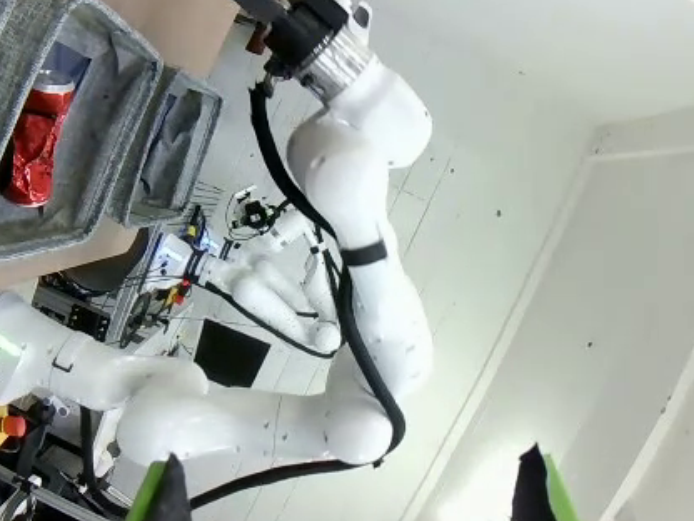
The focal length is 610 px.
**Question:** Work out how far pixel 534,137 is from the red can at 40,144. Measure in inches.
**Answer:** About 149.0 in apart.

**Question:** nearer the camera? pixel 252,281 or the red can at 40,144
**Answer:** The red can at 40,144 is nearer the lens.

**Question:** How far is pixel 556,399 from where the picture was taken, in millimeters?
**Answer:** About 2988 mm from the camera.

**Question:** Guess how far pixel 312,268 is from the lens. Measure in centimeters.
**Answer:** Its depth is about 225.0 cm.

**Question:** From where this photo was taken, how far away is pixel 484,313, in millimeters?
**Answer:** It's 3936 mm away.

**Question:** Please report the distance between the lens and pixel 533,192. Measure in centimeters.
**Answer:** Its depth is about 390.5 cm.

